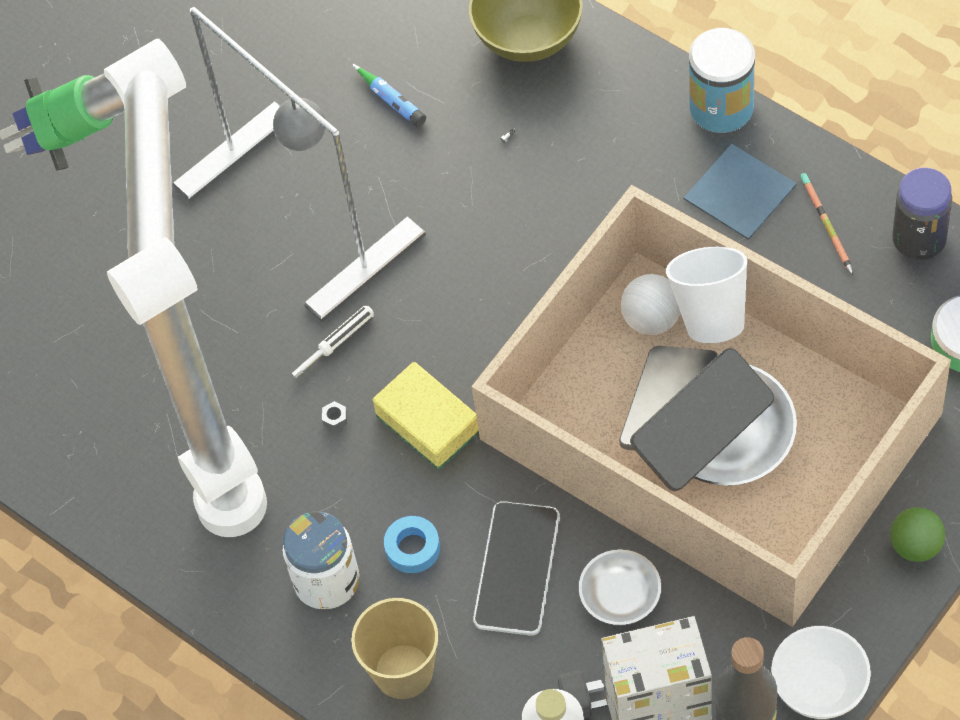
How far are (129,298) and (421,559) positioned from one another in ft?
1.734

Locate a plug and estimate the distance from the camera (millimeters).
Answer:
(581, 690), 2721 millimeters

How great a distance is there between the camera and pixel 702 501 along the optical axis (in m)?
2.854

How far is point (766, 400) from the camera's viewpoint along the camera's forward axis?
281.8cm

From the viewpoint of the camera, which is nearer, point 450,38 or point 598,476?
point 598,476

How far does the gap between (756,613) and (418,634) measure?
13.90 inches

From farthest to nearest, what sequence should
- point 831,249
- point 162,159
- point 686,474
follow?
point 831,249 > point 686,474 > point 162,159

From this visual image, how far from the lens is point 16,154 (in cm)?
314.7

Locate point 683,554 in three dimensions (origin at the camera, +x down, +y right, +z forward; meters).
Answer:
(0.204, 0.214, 2.809)

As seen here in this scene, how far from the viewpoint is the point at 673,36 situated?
4.164m

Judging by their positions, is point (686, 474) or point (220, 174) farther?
point (220, 174)

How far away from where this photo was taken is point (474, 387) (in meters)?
2.809

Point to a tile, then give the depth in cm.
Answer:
[740, 191], 304.1 cm

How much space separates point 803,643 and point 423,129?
0.781m

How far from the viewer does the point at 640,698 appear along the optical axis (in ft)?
8.514

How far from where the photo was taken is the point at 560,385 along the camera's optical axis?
293.6 cm

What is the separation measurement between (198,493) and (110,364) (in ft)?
0.824

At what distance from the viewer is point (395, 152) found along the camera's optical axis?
3.107m

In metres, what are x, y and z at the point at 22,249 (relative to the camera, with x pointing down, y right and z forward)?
(-0.127, -0.527, 3.081)
